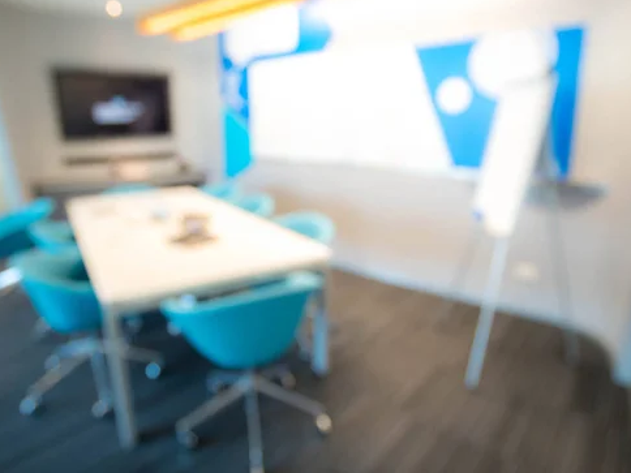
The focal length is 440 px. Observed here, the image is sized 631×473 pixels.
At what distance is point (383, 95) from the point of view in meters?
3.88

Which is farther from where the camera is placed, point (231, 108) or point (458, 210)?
point (231, 108)

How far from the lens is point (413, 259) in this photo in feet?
13.0

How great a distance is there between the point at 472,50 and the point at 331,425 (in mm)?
2818

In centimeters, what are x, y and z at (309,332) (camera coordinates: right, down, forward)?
(-4, 70, 316)

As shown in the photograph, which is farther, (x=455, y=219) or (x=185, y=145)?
(x=185, y=145)

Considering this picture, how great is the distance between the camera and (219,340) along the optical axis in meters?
1.79

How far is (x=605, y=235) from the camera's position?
9.32 feet

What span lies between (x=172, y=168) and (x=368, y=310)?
3745 mm

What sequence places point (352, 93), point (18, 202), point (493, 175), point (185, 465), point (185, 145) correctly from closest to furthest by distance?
point (185, 465), point (493, 175), point (352, 93), point (18, 202), point (185, 145)

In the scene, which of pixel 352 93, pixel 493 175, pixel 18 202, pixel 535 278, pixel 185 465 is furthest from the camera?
pixel 18 202

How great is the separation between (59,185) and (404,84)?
3932 millimetres

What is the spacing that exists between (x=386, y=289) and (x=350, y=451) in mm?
2078

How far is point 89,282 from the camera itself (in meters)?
2.68

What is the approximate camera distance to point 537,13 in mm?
2952

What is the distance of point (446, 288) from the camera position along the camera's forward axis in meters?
3.78

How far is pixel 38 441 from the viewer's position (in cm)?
212

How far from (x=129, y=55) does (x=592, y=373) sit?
5863mm

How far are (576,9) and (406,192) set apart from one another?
177 centimetres

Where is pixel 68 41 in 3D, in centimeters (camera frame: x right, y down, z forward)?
(-285, -226, 516)

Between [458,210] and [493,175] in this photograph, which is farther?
[458,210]

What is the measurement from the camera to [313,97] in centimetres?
442

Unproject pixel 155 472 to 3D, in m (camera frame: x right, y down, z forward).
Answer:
(-0.70, 1.04, 1.93)
